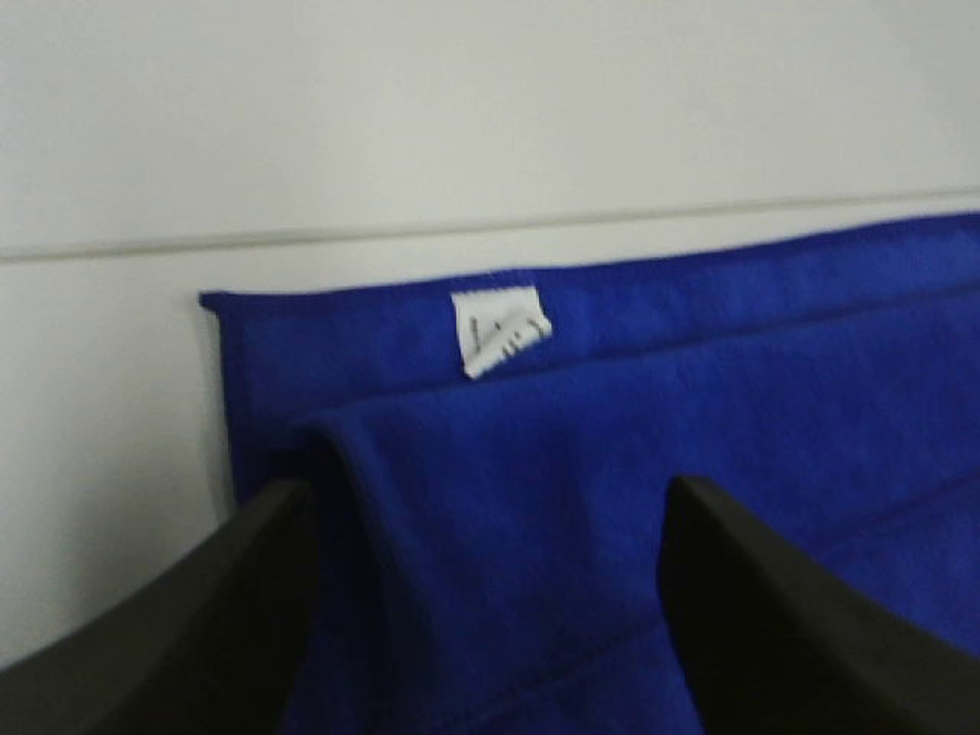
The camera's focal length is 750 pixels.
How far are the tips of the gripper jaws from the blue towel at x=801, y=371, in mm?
roughly 137 millimeters
